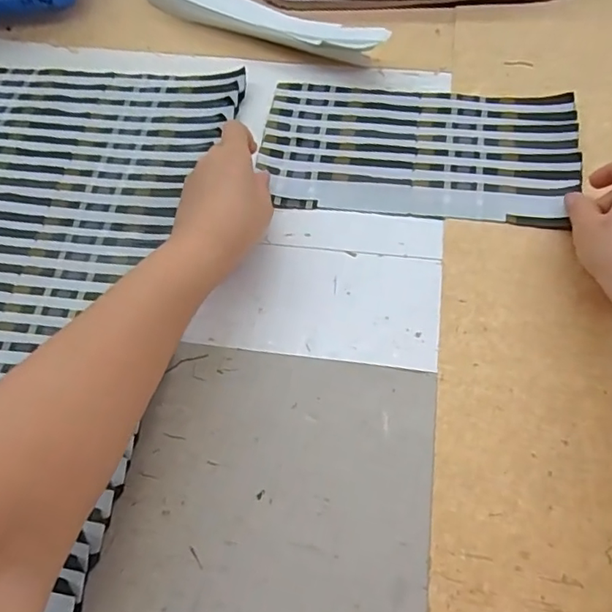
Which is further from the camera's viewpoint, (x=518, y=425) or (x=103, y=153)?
(x=103, y=153)

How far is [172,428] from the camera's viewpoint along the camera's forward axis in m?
0.367

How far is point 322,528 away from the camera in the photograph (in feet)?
1.107

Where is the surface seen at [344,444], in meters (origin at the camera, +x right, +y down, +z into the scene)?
(0.026, 0.091, 0.359)

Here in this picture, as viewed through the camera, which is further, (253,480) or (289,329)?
(289,329)

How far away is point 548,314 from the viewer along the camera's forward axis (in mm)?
391

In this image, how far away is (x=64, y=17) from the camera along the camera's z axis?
0.559m

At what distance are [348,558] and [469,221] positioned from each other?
0.259 m

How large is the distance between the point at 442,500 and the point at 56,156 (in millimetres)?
417

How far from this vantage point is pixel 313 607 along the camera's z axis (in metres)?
0.315

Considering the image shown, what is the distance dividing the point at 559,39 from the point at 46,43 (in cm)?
49.9

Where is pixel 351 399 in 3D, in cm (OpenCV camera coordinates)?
(3.1, 6.4, 37.1)

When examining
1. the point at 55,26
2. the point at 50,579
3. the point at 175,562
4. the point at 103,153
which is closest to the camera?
the point at 50,579

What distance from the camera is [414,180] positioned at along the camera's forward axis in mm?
442

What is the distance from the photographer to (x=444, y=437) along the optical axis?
13.96 inches

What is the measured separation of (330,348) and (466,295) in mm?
108

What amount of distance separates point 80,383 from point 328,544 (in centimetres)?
17.6

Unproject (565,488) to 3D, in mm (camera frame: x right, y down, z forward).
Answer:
(162, 113, 338)

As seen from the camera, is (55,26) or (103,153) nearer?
(103,153)

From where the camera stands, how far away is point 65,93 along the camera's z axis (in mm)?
512

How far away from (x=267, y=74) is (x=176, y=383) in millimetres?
301

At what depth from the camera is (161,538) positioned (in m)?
0.336

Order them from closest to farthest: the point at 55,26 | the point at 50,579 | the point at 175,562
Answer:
the point at 50,579, the point at 175,562, the point at 55,26
